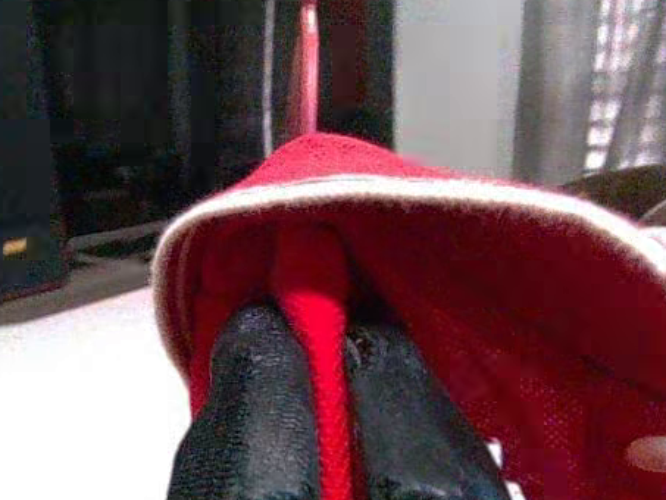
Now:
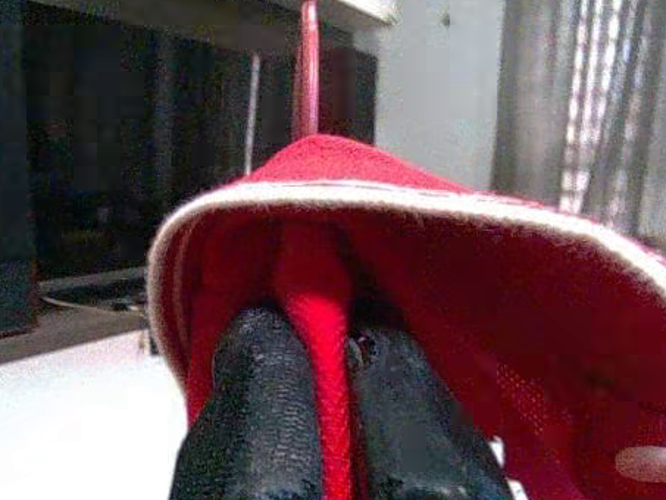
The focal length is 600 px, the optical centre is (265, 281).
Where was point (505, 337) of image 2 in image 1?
on the gripper
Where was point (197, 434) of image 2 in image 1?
on the gripper
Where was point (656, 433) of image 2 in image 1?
on the gripper
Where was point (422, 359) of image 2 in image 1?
on the gripper
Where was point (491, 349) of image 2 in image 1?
on the gripper
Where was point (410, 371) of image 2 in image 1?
on the gripper
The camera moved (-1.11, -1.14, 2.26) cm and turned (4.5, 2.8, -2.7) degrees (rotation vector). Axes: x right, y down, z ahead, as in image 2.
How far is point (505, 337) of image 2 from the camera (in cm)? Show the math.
In image 1: it moves with the camera, so can't triangulate
Depth ≈ 8.6 cm
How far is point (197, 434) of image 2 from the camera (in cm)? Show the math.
In image 1: it moves with the camera, so can't triangulate
Depth ≈ 6.3 cm
